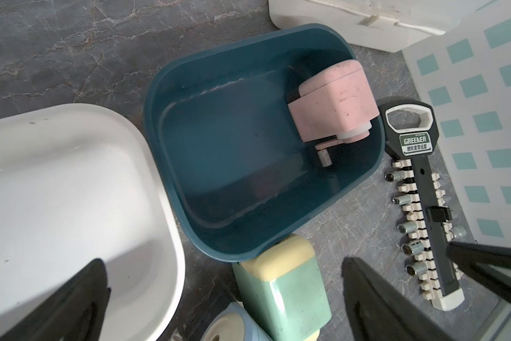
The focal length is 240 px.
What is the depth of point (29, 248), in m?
0.192
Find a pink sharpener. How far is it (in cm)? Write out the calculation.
Pixel: (333, 108)
Endpoints: (315, 75), (354, 141)
Apparent span = √((354 - 315)² + (141 - 75)²) = 77 px
True span ≈ 7.7 cm
Depth = focal length × true span / apparent span = 240 × 7.7 / 77 = 24.0 cm
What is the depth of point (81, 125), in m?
0.183
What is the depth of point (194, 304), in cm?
22.9
